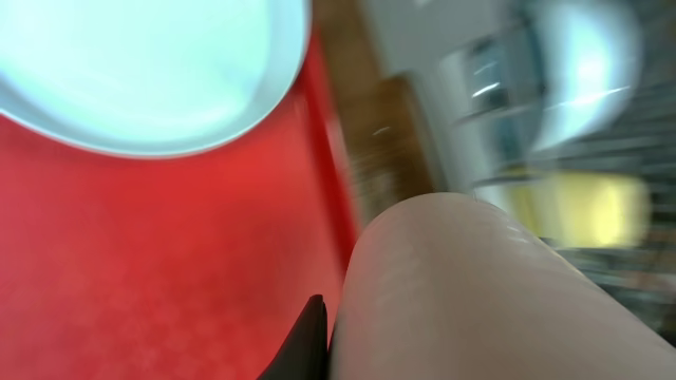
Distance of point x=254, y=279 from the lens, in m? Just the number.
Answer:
0.22
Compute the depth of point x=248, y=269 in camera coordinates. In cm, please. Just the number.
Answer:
22
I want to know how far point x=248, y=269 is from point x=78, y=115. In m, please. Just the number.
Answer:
0.12
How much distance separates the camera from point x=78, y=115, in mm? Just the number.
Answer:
168
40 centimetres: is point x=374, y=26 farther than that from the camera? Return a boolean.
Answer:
False
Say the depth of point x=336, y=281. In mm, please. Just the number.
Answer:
255
